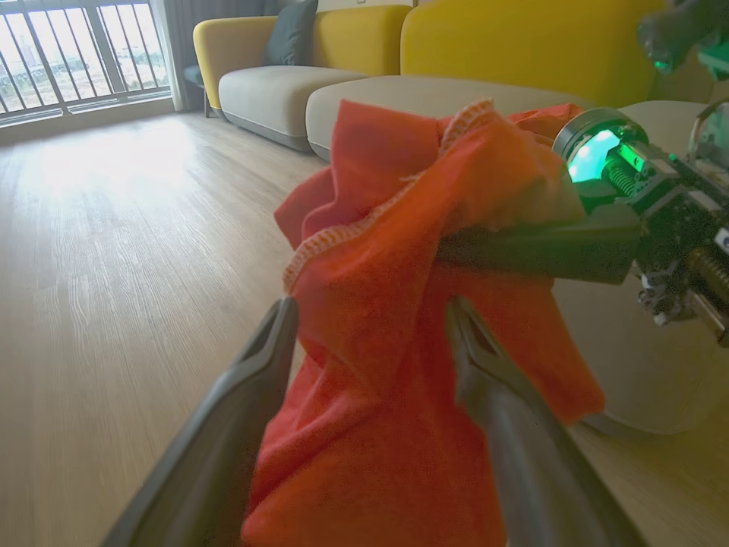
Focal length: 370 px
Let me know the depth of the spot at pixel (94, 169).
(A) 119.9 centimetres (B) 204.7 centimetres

(B) 204.7 centimetres

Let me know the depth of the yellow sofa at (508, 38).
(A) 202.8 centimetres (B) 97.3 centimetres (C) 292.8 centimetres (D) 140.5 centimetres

(D) 140.5 centimetres

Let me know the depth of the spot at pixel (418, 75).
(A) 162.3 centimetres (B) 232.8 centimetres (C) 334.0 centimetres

(A) 162.3 centimetres

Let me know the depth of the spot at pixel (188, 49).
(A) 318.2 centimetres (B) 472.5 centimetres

(A) 318.2 centimetres

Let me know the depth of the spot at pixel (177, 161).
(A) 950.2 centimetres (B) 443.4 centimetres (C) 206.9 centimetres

(C) 206.9 centimetres

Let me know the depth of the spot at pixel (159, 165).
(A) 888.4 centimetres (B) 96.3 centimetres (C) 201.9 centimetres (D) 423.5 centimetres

(C) 201.9 centimetres

